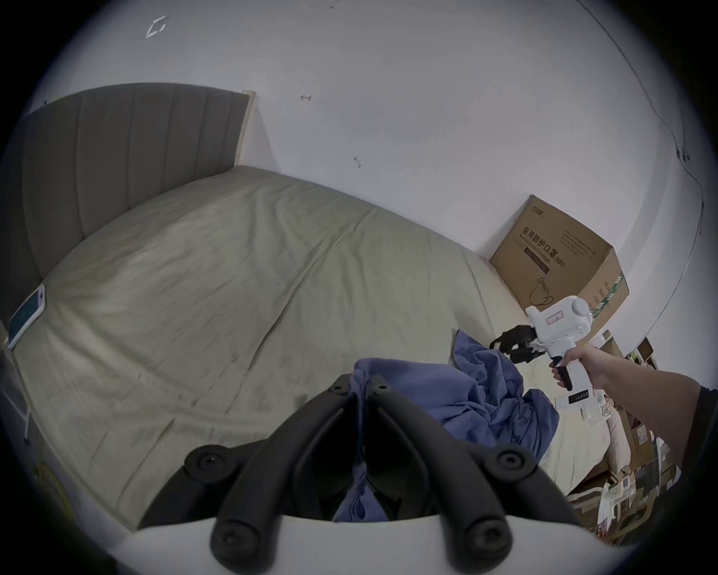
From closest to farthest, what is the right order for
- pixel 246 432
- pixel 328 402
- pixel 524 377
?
pixel 328 402, pixel 246 432, pixel 524 377

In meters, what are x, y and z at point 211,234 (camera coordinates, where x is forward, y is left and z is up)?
(0.378, 0.320, 0.117)

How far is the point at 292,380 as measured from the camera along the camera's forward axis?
238 millimetres

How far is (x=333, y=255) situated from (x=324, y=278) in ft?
0.305

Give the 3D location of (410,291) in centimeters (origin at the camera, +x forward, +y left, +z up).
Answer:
(49.3, -12.0, -0.6)

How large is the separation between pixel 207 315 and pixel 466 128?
45.66 inches

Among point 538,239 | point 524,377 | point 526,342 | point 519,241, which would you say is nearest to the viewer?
point 526,342

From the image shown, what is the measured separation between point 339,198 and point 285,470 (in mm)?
923

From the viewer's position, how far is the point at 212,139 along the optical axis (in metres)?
0.556

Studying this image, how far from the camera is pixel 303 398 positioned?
22.5 centimetres

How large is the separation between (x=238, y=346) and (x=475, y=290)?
709 mm

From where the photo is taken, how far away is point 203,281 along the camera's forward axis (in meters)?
0.288

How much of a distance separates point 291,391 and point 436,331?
308mm

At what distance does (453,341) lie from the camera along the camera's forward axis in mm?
410

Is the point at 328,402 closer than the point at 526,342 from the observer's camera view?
Yes

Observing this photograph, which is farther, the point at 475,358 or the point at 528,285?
the point at 528,285

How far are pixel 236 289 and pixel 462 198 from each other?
107.2 centimetres

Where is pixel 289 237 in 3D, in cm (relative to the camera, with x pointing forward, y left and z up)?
(47.5, 16.5, 12.1)

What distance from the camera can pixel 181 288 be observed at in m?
0.258

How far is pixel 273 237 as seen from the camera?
449 millimetres

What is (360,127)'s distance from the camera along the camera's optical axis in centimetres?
76.9

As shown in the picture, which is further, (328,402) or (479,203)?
(479,203)

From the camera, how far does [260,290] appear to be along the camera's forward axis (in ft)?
1.063
